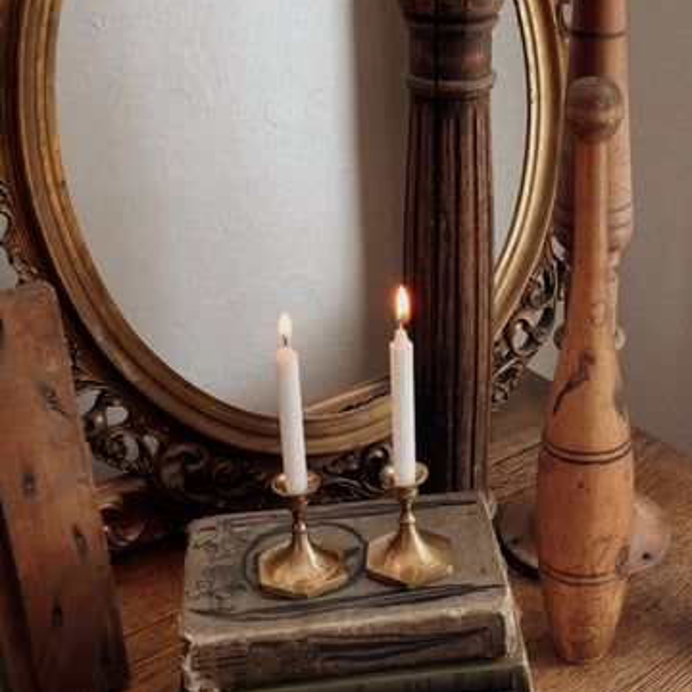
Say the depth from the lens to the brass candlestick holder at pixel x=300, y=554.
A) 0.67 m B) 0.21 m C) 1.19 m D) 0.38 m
C
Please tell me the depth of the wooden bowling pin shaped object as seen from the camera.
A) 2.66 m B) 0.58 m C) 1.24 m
C
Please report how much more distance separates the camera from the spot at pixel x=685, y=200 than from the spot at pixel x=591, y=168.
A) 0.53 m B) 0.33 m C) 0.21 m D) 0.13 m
A
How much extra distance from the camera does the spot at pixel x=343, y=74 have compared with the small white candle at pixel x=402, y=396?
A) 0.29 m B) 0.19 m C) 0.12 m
A
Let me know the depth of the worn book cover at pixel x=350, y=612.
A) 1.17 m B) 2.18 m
A
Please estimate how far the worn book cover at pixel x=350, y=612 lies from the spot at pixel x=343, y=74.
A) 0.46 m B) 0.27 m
A
